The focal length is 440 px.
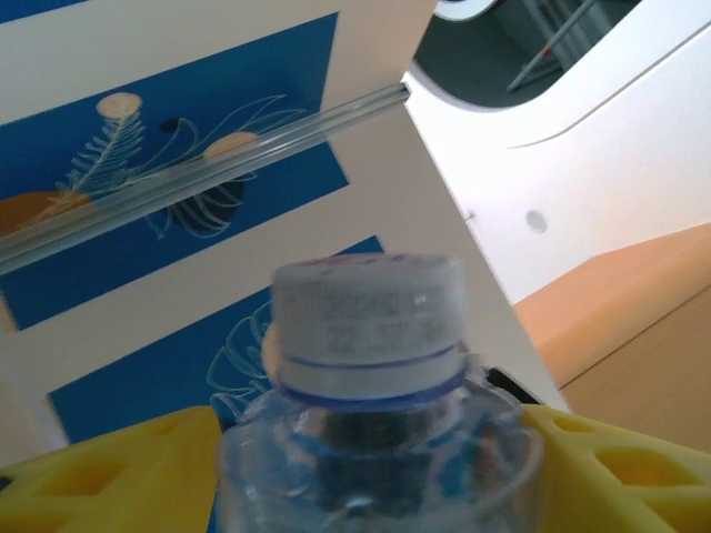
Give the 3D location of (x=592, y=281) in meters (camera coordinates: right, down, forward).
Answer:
(0.860, 0.057, 1.578)

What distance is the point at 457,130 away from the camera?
2.48 metres

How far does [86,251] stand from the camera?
2.421 ft

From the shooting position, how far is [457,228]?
88.3 cm

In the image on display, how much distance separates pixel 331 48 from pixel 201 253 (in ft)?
1.33

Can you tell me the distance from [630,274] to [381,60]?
43.59 inches

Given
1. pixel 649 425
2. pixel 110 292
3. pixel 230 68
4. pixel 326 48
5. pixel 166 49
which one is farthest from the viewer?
pixel 649 425

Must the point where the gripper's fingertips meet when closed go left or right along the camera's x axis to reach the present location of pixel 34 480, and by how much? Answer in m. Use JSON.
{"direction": "left", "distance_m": 0.050}

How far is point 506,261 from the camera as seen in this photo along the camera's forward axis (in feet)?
8.44

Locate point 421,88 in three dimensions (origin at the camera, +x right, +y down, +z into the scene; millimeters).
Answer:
(372, -1010, 2476)

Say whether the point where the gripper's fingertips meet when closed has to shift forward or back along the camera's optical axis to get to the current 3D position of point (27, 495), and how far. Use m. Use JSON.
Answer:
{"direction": "back", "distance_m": 0.033}

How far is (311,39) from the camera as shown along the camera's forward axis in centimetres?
60.5

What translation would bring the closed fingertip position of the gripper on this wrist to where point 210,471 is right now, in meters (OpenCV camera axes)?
(-0.033, 0.009, -0.001)

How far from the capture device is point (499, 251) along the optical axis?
8.473 feet

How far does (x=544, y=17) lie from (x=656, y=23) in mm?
715

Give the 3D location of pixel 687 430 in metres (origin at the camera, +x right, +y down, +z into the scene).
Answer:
(0.824, 0.410, 1.077)

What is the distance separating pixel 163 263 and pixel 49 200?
19.2cm

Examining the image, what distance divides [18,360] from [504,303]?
862 mm

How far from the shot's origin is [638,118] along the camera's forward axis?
157.4cm

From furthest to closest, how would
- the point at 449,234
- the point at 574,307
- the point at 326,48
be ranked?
the point at 574,307 → the point at 449,234 → the point at 326,48

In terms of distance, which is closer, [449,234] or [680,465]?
[680,465]

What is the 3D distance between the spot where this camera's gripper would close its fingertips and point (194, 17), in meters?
0.51

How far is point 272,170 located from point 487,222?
1991 millimetres

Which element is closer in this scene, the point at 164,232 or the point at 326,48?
the point at 326,48

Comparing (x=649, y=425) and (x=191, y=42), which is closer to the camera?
(x=191, y=42)

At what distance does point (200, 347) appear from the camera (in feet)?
2.46

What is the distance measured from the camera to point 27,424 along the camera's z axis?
0.978ft
